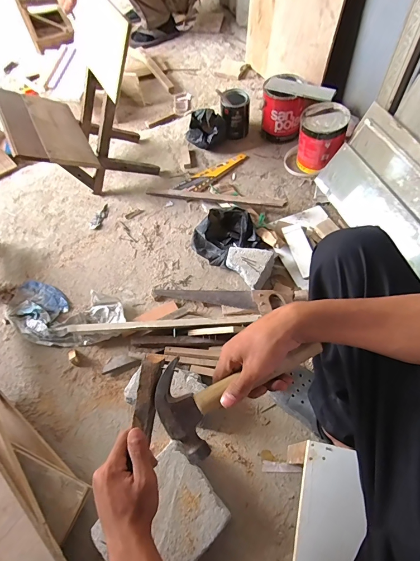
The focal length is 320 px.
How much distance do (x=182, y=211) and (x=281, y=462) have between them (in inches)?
32.72

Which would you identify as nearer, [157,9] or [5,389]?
[5,389]

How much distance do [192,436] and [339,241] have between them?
12.33 inches

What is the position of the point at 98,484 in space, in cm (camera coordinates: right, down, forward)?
(-13.2, 24.2, 34.1)

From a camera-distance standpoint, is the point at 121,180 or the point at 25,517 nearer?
the point at 25,517

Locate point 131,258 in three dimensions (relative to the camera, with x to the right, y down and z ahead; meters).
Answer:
(-0.248, -0.055, 1.042)

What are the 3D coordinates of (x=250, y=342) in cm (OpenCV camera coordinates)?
(4.6, 7.3, 34.3)

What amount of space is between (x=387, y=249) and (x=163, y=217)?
82.1 cm

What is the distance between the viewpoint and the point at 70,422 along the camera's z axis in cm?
77.0

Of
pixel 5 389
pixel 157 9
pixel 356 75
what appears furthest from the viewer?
pixel 157 9

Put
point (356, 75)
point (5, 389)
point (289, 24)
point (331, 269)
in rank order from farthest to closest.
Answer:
point (289, 24) → point (356, 75) → point (5, 389) → point (331, 269)

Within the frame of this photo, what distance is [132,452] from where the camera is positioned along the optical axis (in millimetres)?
342

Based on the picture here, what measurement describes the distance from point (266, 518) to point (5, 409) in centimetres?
67.7

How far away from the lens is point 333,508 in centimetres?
43.8

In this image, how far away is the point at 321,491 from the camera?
1.500 ft

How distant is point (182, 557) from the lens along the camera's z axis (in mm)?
537

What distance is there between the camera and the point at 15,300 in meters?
0.98

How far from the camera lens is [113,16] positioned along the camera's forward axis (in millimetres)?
915

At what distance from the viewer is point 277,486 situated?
64.5cm

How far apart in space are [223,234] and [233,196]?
14.8cm

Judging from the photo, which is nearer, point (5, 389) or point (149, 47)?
point (5, 389)

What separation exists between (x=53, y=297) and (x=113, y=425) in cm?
44.0

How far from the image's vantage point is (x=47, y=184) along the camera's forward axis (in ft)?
4.16
